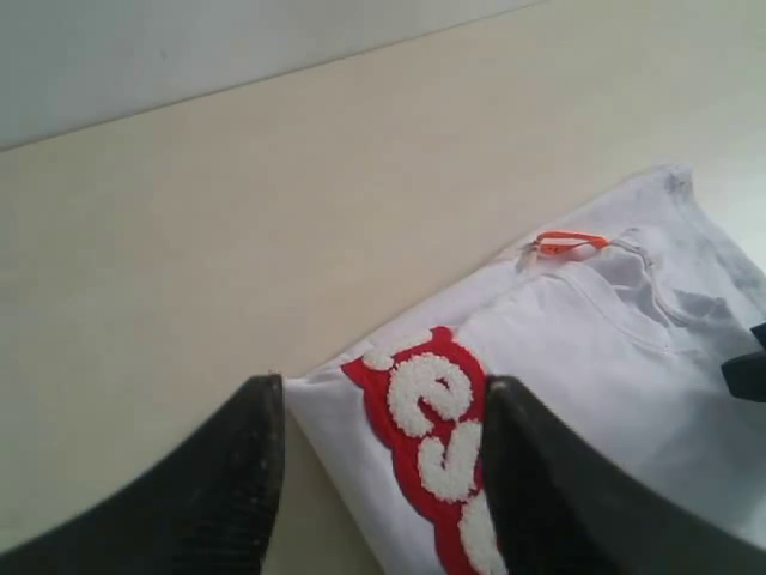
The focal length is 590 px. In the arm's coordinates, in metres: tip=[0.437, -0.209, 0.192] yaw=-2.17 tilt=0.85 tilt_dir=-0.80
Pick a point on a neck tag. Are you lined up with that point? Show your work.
Neck tag: pixel (571, 243)
Spot straight below the gripper: (292, 506)
Error right in the picture ≈ 0.179 m
Error up in the picture ≈ 0.172 m
Picture right, in the arm's axes = (cos(yaw), sin(yaw)) = (cos(-2.17), sin(-2.17)) = (-0.564, -0.826)
Picture up, in the arm's axes = (-sin(yaw), cos(yaw)) = (0.826, -0.564)
Move = error right · picture right + error up · picture up = 0.179 · (-0.564, -0.826) + 0.172 · (0.826, -0.564) = (0.041, -0.245) m
Target = tip + move = (0.437, -0.209) + (0.041, -0.245) = (0.478, -0.454) m
Distance to move = √(0.041² + (-0.245)²) = 0.248 m
Lined up (within 0.02 m)? 0.248 ≥ 0.02, so no
